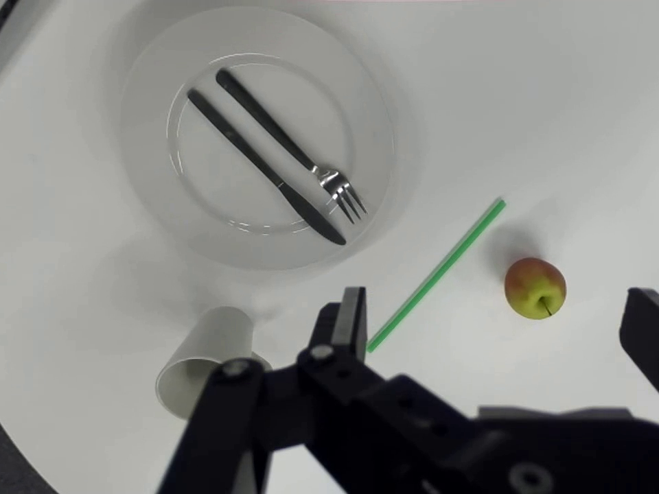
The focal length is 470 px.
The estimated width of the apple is 2.6 inches.
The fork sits 18.9 inches from the camera.
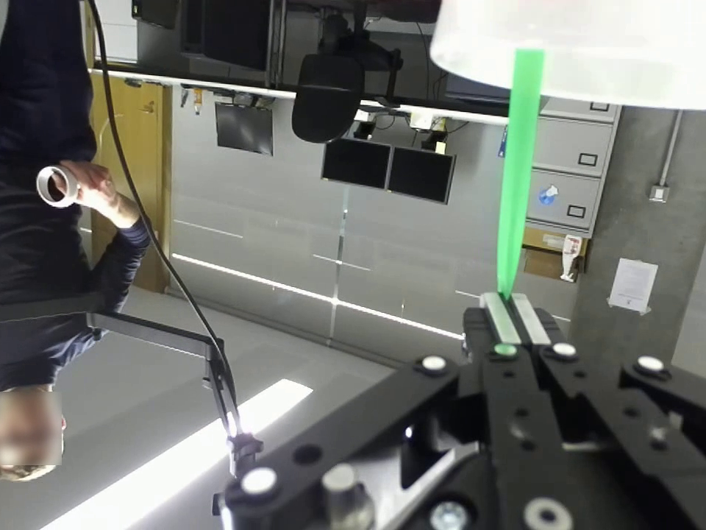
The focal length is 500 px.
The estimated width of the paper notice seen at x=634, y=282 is 8.5 inches.
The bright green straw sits 6.4 inches from the camera.
